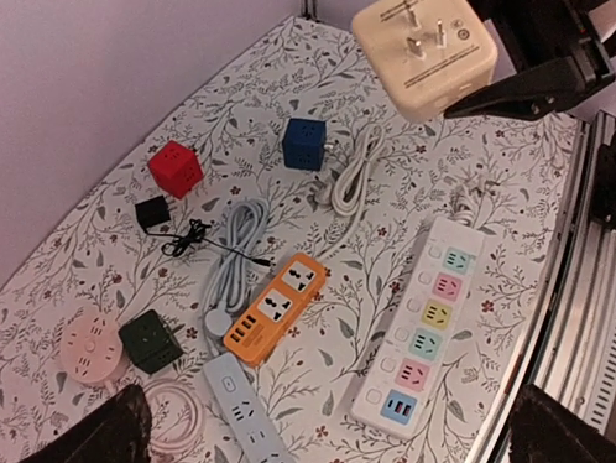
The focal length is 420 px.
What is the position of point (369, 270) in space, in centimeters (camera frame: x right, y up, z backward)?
(8.3, -5.4, -57.3)

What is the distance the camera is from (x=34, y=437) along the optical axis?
0.455 m

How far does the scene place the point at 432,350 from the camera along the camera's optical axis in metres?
0.478

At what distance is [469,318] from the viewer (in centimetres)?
52.5

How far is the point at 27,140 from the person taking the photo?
1.711 feet

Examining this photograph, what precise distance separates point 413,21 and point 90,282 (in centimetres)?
57.9

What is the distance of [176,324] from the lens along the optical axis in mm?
544

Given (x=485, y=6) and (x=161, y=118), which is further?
(x=161, y=118)

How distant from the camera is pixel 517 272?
554 millimetres

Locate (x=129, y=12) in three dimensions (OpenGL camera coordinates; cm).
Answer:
(-28.8, 33.9, -56.5)

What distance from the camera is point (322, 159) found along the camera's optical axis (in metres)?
0.669

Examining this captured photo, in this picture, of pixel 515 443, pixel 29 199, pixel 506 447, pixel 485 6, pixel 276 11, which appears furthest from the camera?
pixel 276 11

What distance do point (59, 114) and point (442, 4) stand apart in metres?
0.587

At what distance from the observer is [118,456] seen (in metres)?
0.082

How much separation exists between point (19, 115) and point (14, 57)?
0.086 m

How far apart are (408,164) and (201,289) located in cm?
37.8

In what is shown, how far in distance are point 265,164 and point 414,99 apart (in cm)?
51.5

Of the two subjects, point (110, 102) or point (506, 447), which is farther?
point (110, 102)

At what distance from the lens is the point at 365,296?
0.553 metres

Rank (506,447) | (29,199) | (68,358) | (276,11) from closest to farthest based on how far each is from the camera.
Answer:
(506,447) → (68,358) → (29,199) → (276,11)

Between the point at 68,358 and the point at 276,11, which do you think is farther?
the point at 276,11

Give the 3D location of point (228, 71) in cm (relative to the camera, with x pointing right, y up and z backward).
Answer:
(-16.9, 33.0, -82.3)

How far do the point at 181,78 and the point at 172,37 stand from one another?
9.0cm
